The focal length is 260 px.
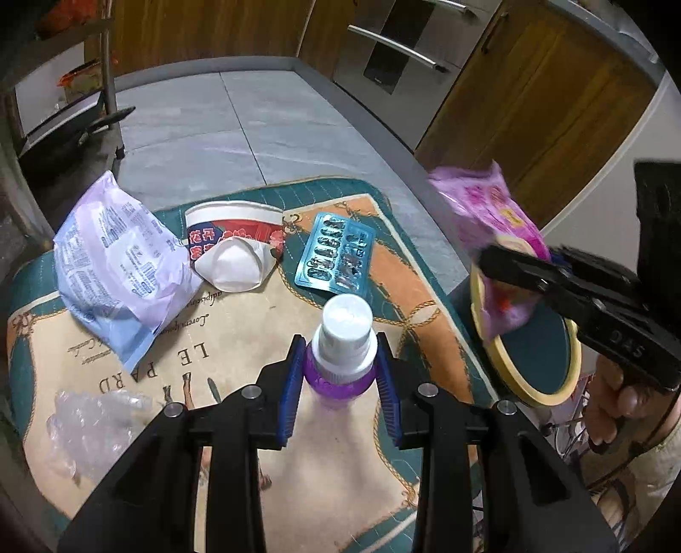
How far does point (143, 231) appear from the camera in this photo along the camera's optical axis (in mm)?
189

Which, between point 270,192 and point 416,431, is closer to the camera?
point 416,431

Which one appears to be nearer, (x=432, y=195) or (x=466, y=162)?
(x=466, y=162)

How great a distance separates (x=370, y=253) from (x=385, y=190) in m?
0.542

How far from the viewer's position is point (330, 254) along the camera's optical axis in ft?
0.853

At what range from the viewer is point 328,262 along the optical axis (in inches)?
10.01

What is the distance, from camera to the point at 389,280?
0.893ft

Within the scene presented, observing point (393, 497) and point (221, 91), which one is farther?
point (221, 91)

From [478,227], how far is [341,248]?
0.513 feet

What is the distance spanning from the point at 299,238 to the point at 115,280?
7.40 inches

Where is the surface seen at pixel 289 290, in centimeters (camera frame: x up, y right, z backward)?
(-1.1, -4.4, -23.6)

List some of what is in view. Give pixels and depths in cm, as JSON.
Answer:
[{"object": "round yellow-rimmed bin", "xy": [549, 353], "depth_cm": 32.6}, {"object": "blister pack", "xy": [336, 255], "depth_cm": 26.2}, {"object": "patterned mat", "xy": [238, 340], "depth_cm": 20.1}]

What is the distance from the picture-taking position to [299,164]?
2.302 ft

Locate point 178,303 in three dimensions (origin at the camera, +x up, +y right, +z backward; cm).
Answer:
(-1.9, -12.5, -17.6)

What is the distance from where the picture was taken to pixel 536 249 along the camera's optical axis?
0.119 m

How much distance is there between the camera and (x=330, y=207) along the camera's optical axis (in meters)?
0.299

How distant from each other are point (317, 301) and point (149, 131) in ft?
2.976

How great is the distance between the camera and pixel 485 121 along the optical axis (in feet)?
1.569
